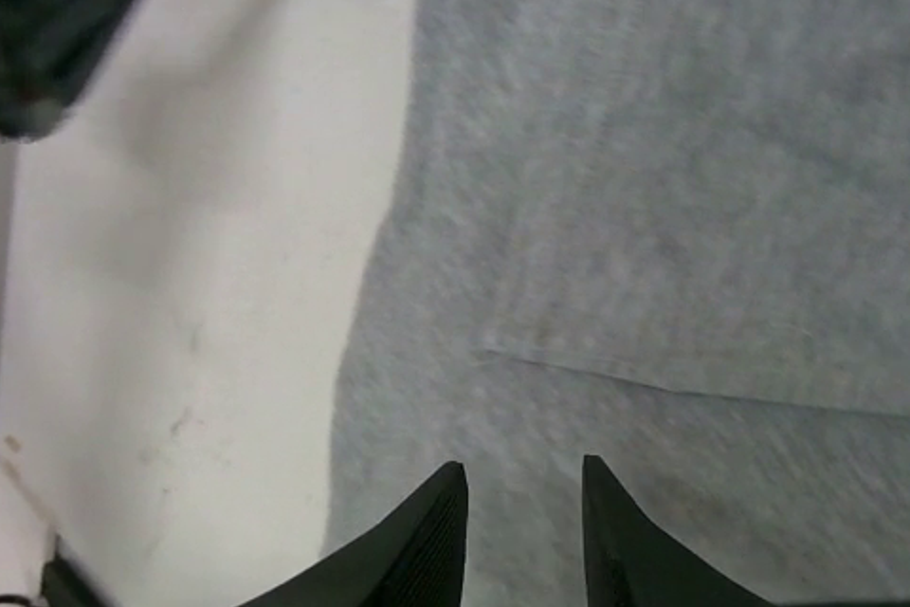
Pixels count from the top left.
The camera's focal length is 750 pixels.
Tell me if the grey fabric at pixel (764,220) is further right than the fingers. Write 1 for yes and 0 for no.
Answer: 1
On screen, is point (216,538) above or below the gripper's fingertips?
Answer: Below.
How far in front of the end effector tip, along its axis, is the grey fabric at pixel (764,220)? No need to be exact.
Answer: ~6 centimeters.
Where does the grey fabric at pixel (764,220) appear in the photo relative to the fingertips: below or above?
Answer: Above.
